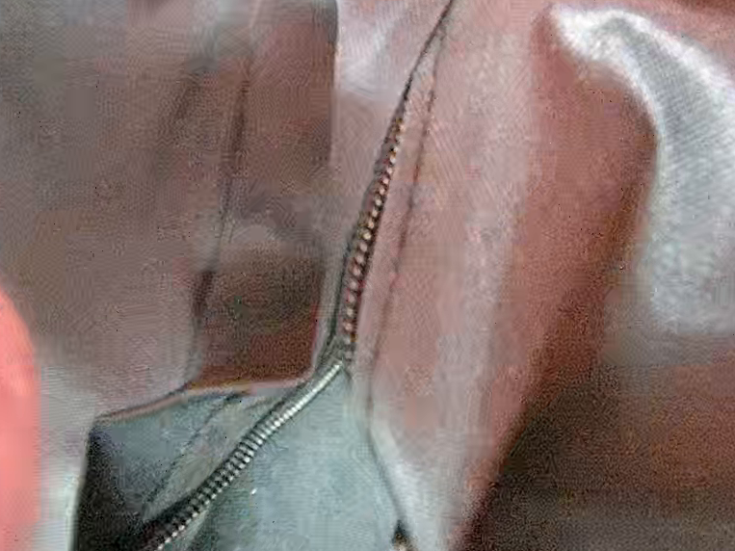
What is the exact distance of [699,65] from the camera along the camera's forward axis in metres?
0.083

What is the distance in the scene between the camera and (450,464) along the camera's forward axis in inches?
3.67

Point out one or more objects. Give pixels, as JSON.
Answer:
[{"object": "pouch", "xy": [476, 231]}]

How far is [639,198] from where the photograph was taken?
95mm

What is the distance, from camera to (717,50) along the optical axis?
0.082m

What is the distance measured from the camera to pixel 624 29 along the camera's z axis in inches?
3.41

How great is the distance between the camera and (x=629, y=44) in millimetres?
87

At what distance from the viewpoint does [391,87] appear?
104 mm

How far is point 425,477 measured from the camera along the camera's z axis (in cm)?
9.4
